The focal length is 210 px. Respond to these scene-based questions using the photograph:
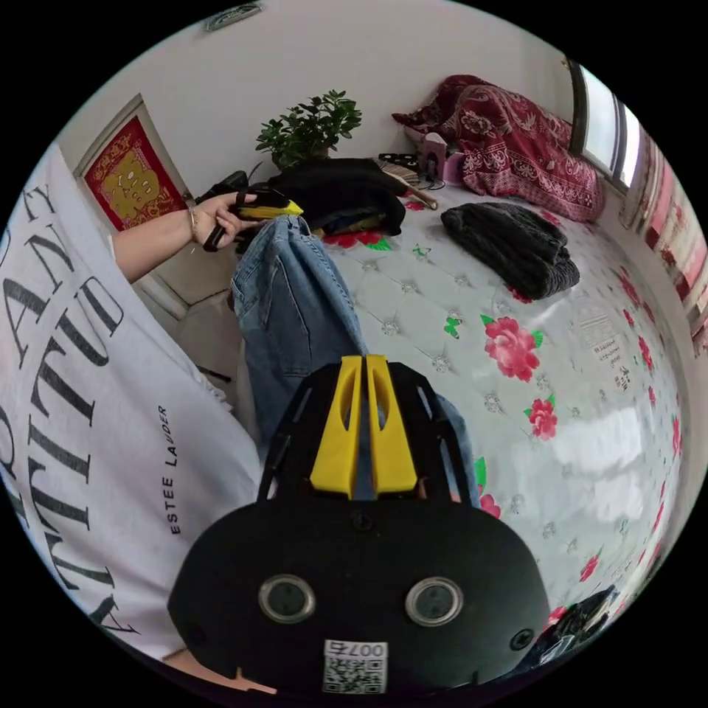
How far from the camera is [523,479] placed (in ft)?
0.856

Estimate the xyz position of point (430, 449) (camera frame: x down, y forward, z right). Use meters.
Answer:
(0.031, 0.068, 0.027)

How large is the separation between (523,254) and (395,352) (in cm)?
44.5

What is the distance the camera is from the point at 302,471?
0.063 metres

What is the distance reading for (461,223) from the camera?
48.7 cm

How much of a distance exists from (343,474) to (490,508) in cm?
37.0

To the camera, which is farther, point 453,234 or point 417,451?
point 453,234

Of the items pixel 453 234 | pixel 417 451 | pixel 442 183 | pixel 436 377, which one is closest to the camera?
pixel 417 451

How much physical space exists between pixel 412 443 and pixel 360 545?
4.0 centimetres

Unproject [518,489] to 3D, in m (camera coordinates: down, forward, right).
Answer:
(0.223, 0.256, 0.285)

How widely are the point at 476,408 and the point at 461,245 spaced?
1.562 feet

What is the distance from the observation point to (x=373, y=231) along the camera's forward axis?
0.575 meters

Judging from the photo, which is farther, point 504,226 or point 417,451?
point 504,226

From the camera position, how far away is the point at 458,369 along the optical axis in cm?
37.7

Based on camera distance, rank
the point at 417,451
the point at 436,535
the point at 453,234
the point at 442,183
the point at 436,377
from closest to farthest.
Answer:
1. the point at 436,535
2. the point at 417,451
3. the point at 436,377
4. the point at 453,234
5. the point at 442,183

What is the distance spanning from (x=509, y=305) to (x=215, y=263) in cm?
185.3

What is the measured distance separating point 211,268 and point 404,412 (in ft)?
6.257

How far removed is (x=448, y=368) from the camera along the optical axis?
1.251ft

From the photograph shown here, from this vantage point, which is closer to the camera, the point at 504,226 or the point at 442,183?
the point at 504,226

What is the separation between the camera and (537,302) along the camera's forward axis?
1.355 feet

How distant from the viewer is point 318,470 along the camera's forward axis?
0.063 meters

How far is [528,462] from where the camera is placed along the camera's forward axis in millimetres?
272

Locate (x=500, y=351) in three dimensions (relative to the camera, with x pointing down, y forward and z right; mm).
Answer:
(-22, 375, 305)
